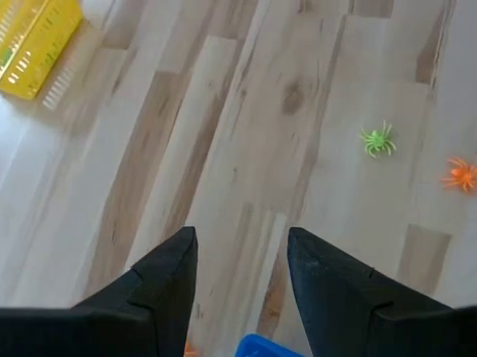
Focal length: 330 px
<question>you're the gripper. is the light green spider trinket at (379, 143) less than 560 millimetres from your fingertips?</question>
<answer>yes</answer>
